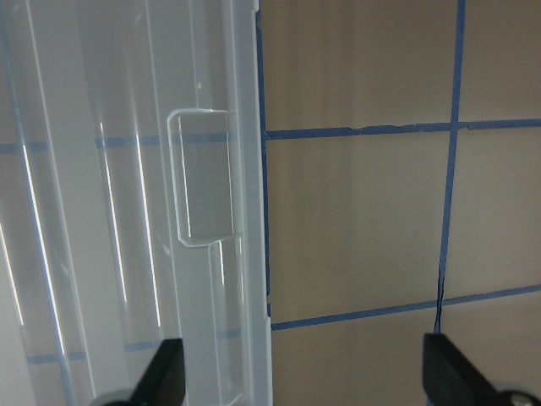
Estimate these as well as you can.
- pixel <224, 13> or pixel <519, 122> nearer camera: pixel <224, 13>
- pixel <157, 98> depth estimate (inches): 15.8
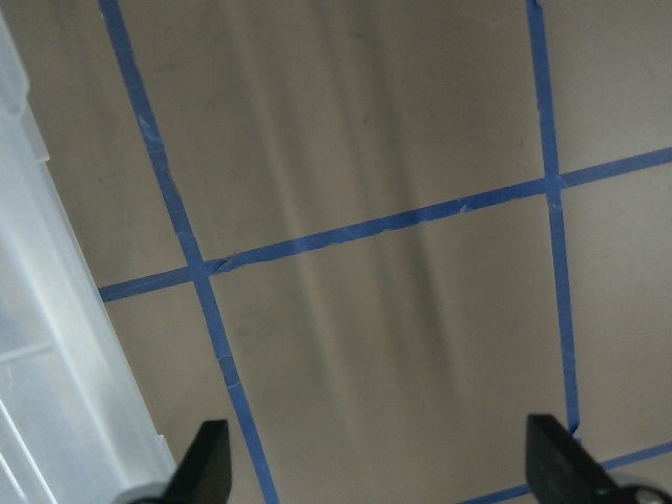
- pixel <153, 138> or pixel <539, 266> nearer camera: pixel <153, 138>
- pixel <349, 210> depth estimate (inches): 12.1
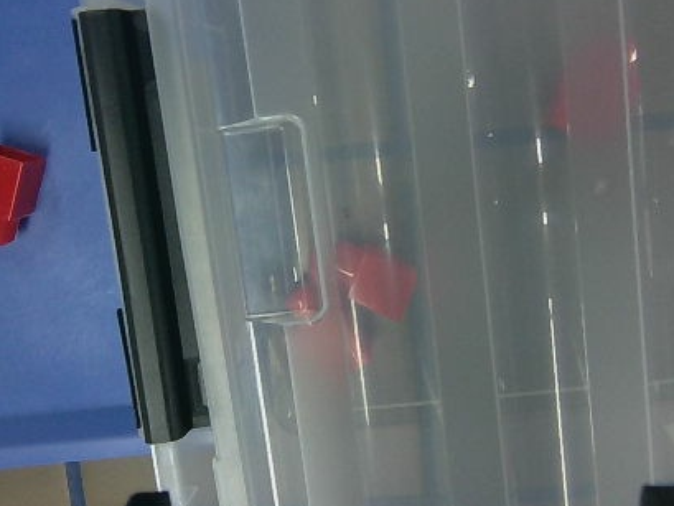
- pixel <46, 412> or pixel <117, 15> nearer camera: pixel <117, 15>
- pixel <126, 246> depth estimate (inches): 11.9
